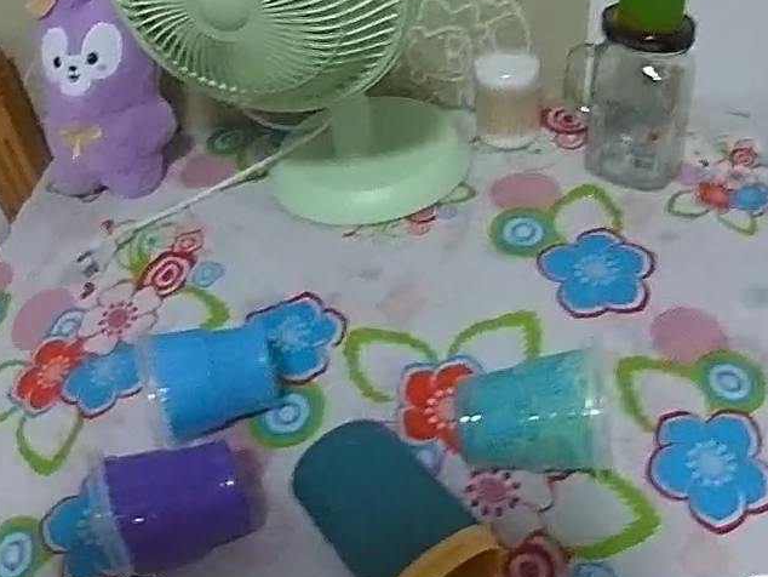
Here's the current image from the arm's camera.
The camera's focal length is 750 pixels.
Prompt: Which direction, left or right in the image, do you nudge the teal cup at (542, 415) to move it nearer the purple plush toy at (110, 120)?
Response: left

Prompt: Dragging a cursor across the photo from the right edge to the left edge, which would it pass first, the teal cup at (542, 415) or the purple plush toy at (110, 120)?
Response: the teal cup

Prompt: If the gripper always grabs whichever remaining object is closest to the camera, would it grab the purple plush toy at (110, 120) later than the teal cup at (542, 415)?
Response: yes

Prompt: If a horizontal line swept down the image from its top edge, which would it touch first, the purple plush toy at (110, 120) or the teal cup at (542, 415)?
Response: the purple plush toy

